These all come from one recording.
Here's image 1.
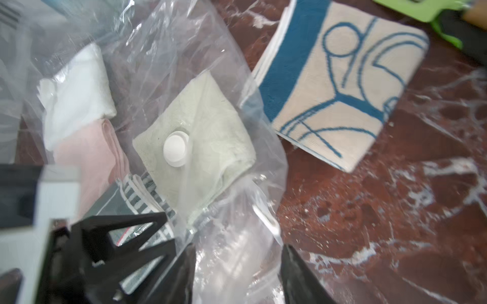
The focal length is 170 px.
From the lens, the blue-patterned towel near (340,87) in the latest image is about 23 cm away.
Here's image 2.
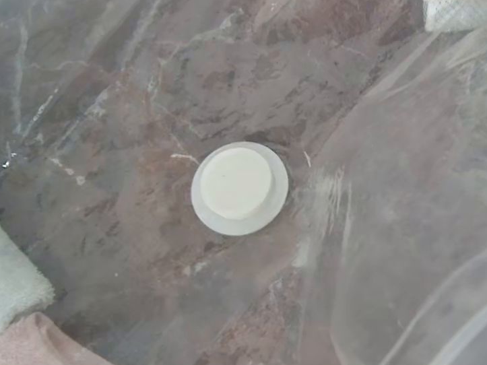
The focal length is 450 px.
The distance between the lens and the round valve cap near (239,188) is 29 cm.
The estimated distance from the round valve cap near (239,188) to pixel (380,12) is 14 cm.
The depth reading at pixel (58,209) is 32 cm.
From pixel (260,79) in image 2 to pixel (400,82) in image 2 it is 9 cm.
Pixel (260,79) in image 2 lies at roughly 30 cm from the camera.
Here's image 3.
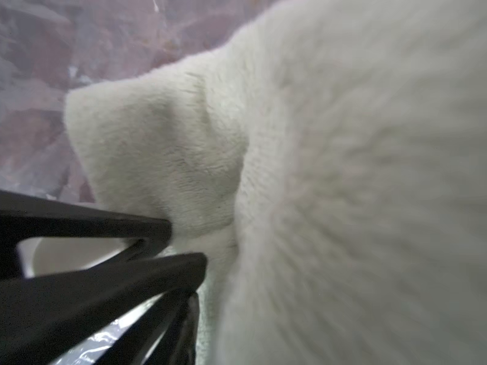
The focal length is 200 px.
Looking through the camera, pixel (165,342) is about 7 cm away.
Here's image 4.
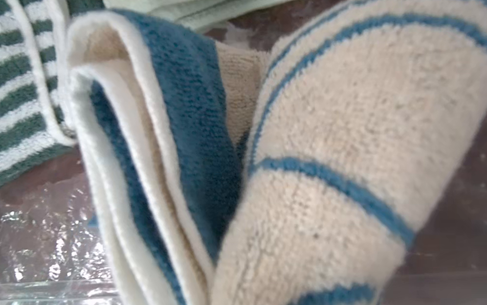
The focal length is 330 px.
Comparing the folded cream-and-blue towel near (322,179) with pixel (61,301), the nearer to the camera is the folded cream-and-blue towel near (322,179).
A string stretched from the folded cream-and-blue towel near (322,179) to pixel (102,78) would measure 6 cm.
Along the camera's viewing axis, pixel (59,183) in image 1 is 12 cm out.
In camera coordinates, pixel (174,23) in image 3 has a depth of 12 cm.
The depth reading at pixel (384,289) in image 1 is 22 cm.
